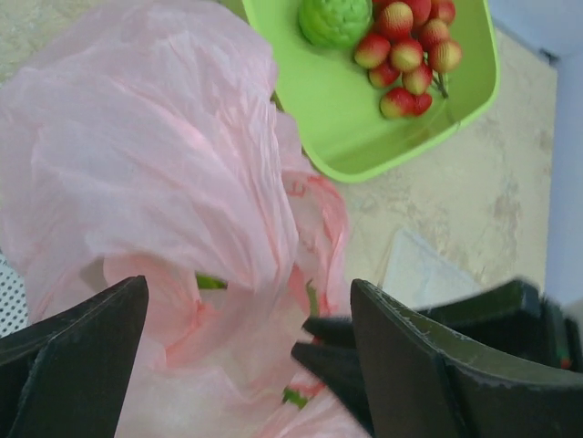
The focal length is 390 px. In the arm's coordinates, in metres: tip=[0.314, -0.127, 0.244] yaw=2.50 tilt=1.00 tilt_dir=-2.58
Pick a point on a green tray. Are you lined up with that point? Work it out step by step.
Green tray: pixel (357, 143)
Spot straight below the gripper: (126, 262)
Error right in the picture ≈ 0.264 m
Error up in the picture ≈ 0.142 m
Picture right, in the arm's axes = (cos(yaw), sin(yaw)) = (cos(2.50), sin(2.50)) = (-0.801, 0.598)
Picture up, in the arm's axes = (-sin(yaw), cos(yaw)) = (-0.598, -0.801)
Move = error right × picture right + error up × picture up = 0.264 × (-0.801, 0.598) + 0.142 × (-0.598, -0.801) = (-0.296, 0.044) m
Target = tip + move = (0.314, -0.127) + (-0.296, 0.044) = (0.018, -0.083) m
Distance to move = √((-0.296)² + 0.044²) = 0.299 m
Lined up (within 0.02 m)? 0.299 ≥ 0.02, so no
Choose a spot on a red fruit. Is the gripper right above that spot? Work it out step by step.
Red fruit: pixel (373, 47)
Spot straight below the gripper: (126, 262)
Error right in the picture ≈ 0.250 m
Error up in the picture ≈ 0.242 m
Picture right, in the arm's axes = (cos(yaw), sin(yaw)) = (cos(2.50), sin(2.50)) = (-0.801, 0.598)
Picture up, in the arm's axes = (-sin(yaw), cos(yaw)) = (-0.598, -0.801)
Move = error right × picture right + error up × picture up = 0.250 × (-0.801, 0.598) + 0.242 × (-0.598, -0.801) = (-0.345, -0.044) m
Target = tip + move = (0.314, -0.127) + (-0.345, -0.044) = (-0.031, -0.171) m
Distance to move = √((-0.345)² + (-0.044)²) = 0.348 m
Lined up (within 0.02 m)? 0.348 ≥ 0.02, so no
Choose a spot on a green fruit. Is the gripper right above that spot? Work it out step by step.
Green fruit: pixel (335, 20)
Spot straight below the gripper: (126, 262)
Error right in the picture ≈ 0.182 m
Error up in the picture ≈ 0.244 m
Picture right, in the arm's axes = (cos(yaw), sin(yaw)) = (cos(2.50), sin(2.50)) = (-0.801, 0.598)
Picture up, in the arm's axes = (-sin(yaw), cos(yaw)) = (-0.598, -0.801)
Move = error right × picture right + error up × picture up = 0.182 × (-0.801, 0.598) + 0.244 × (-0.598, -0.801) = (-0.292, -0.087) m
Target = tip + move = (0.314, -0.127) + (-0.292, -0.087) = (0.022, -0.214) m
Distance to move = √((-0.292)² + (-0.087)²) = 0.305 m
Lined up (within 0.02 m)? 0.305 ≥ 0.02, so no
